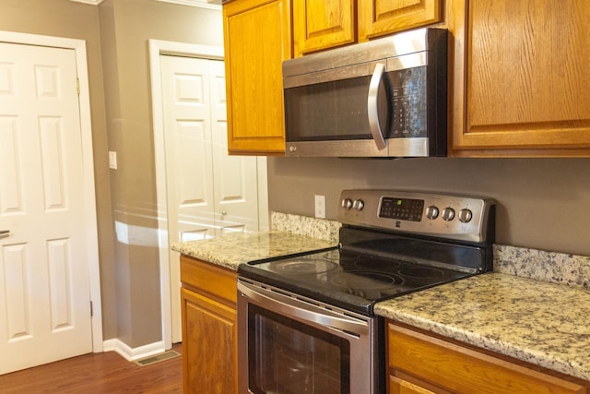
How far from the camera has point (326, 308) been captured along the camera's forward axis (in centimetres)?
156

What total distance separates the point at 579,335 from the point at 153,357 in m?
2.76

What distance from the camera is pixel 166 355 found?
3.39m

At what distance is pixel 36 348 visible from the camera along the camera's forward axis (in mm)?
3248

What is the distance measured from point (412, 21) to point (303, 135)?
23.3 inches

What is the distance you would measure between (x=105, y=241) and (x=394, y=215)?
215 cm

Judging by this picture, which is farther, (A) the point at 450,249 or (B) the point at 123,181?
(B) the point at 123,181

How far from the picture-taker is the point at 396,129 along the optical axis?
165 centimetres

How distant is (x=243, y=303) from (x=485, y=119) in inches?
41.4

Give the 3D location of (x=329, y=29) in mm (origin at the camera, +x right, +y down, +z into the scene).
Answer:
(127, -614, 1929)

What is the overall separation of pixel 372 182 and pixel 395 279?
0.58 m

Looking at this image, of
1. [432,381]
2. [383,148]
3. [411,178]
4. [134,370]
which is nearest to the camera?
[432,381]

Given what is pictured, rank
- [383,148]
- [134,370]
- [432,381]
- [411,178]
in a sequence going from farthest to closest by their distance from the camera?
[134,370] → [411,178] → [383,148] → [432,381]

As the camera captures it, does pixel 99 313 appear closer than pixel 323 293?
No

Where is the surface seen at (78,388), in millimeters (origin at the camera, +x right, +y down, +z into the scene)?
(-1218, 1080, 2955)

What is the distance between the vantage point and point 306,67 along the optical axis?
1.95m

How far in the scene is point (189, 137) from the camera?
3535 mm

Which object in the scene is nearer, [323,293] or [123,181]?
[323,293]

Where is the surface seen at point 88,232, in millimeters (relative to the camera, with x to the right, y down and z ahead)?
(-1322, 230, 3352)

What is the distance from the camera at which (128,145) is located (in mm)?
3203

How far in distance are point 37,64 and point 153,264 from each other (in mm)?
1388

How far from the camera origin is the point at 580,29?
4.20 feet

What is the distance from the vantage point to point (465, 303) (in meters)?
1.43
